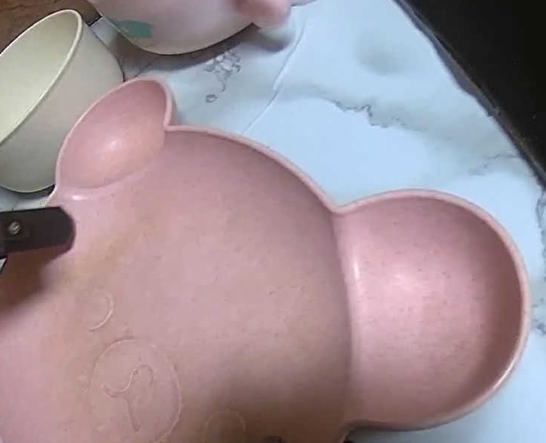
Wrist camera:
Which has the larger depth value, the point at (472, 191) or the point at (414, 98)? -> The point at (414, 98)
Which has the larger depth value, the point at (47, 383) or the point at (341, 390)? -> The point at (47, 383)
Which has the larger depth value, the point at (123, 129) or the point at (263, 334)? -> The point at (123, 129)
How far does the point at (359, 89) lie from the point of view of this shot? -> Approx. 23.9cm
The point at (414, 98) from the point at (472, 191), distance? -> Approx. 5.5cm
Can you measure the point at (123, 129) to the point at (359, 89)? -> Approx. 10.7cm
